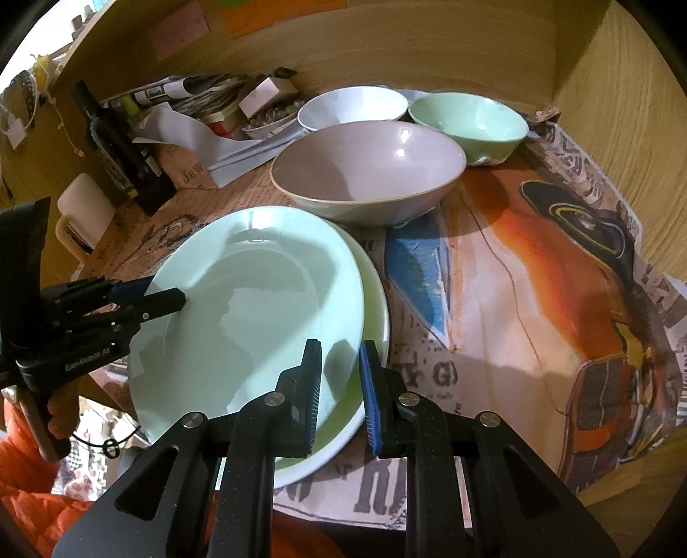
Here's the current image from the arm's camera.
white bowl pixel: (352, 107)
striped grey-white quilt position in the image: No striped grey-white quilt in this image.
the large grey bowl distance from lens: 24.9 cm.
